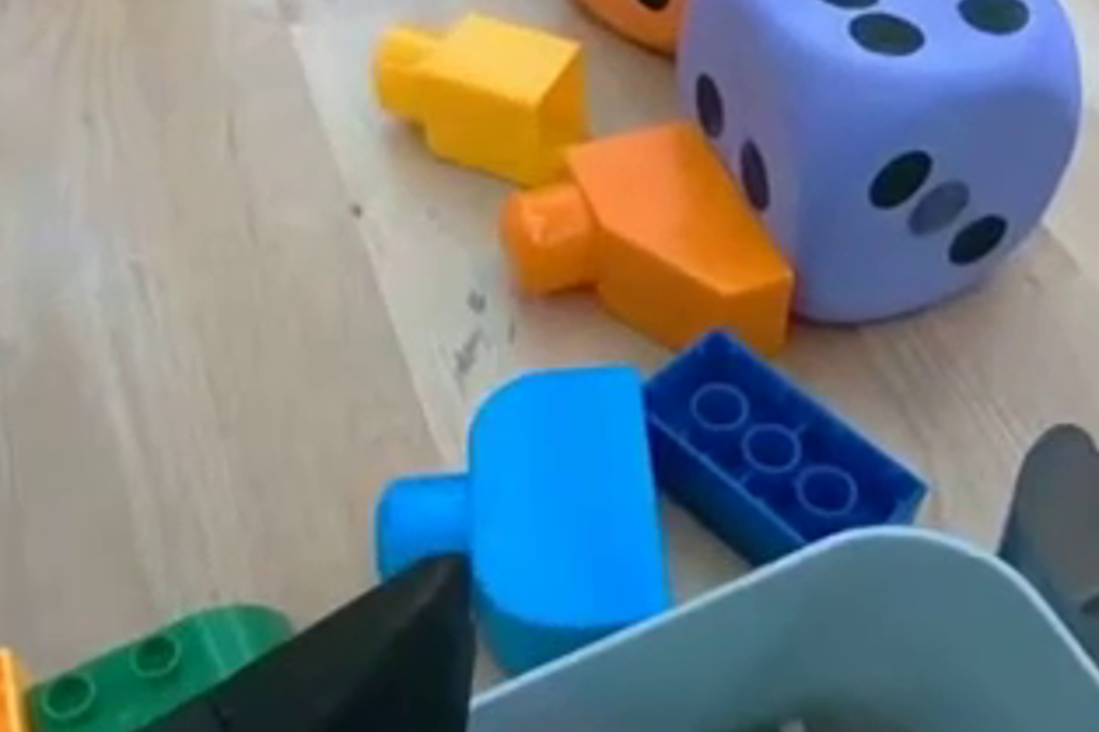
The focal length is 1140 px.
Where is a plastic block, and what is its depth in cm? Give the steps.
Pixel: (771, 471)
Edges: (717, 536), (817, 401)
Span in the image = sqrt((817 - 717)**2 + (536 - 401)**2) = 168 px
Physical span ~ 3.8 cm
Distance = focal length * physical span / span in the image = 1140 * 3.8 / 168 = 25.8 cm
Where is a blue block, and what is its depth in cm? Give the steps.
Pixel: (544, 509)
Edges: (375, 543), (655, 503)
Span in the image = sqrt((655 - 375)**2 + (543 - 503)**2) = 283 px
Physical span ~ 5.8 cm
Distance = focal length * physical span / span in the image = 1140 * 5.8 / 283 = 23.4 cm
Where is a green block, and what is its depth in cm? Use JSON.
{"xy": [155, 670], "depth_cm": 21.4}
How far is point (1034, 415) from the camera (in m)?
0.29
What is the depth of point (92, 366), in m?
0.28
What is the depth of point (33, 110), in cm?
33.0
